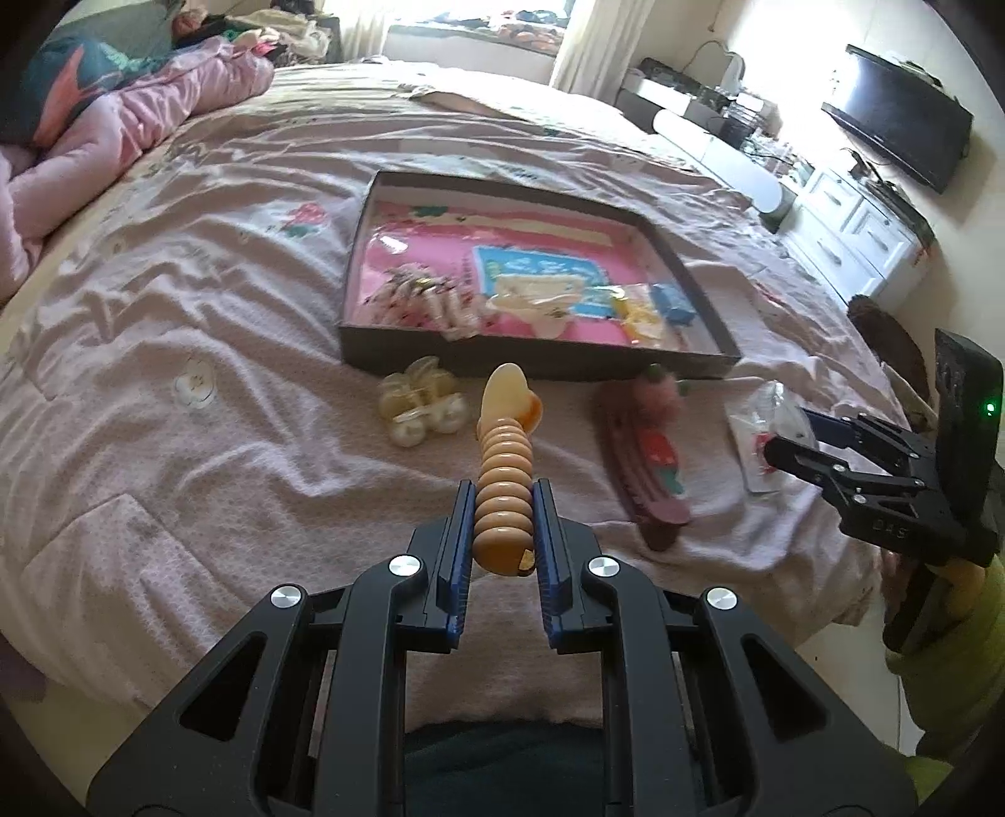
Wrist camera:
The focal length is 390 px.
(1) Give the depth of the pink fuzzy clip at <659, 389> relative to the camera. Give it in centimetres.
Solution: 23.6
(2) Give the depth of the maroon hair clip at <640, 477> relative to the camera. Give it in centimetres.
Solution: 20.5
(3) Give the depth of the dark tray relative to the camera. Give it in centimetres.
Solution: 23.4
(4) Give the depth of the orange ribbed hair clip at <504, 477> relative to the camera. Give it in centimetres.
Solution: 11.7
